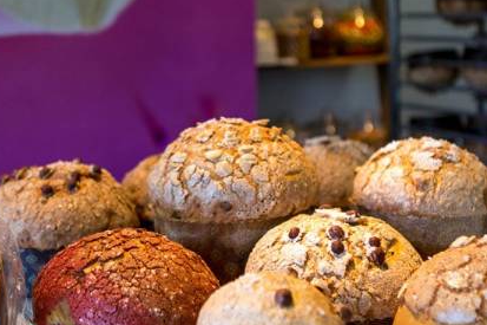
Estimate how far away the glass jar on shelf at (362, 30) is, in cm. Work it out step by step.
Opposite edges: (332, 30), (385, 30)
Physical size ≈ 25.4 cm
Size in the image = 385 − 332 = 53 px
Focal length ≈ 850 px
Depth = focal length × physical size / size in the image = 850 × 25.4 / 53 = 407.4 cm
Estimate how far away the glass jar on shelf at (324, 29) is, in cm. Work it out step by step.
Opposite edges: (317, 6), (322, 58)
Physical size ≈ 25.1 cm
Size in the image = √((322 − 317)² + (58 − 6)²) = 52 px
Depth = focal length × physical size / size in the image = 850 × 25.1 / 52 = 410.3 cm
